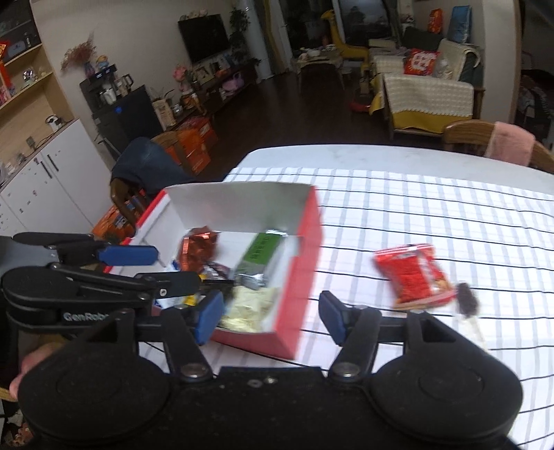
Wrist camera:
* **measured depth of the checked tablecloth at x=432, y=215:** 390 millimetres.
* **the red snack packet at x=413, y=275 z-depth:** 297 millimetres.
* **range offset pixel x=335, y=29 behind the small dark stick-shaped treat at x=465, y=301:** 2975 millimetres.
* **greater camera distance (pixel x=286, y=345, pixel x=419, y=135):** Pixel x=419, y=135.
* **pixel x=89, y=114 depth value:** 1665 millimetres.
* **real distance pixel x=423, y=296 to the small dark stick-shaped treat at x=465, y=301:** 76 millimetres.
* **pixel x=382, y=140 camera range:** 1830 millimetres.
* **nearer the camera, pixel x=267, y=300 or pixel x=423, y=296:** Pixel x=423, y=296.
